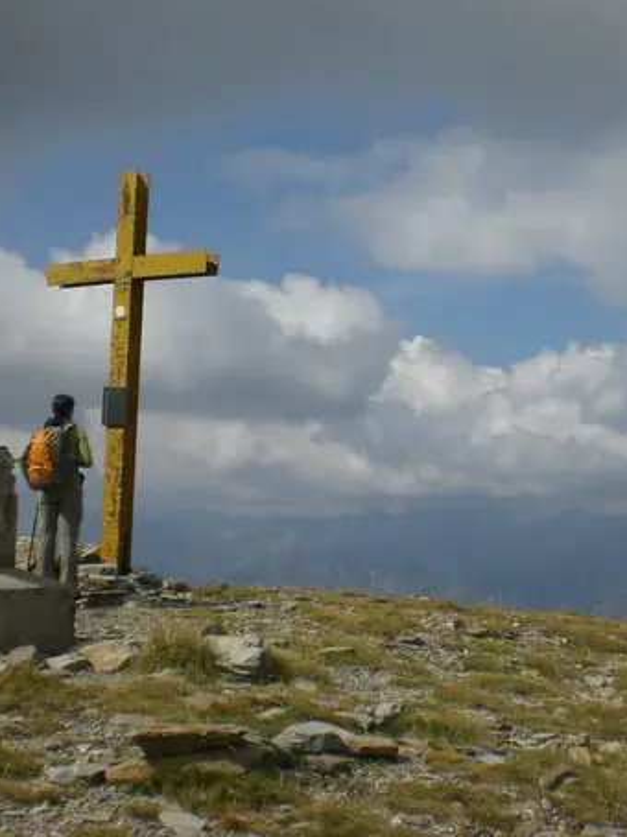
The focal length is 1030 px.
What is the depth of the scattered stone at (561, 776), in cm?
959.0
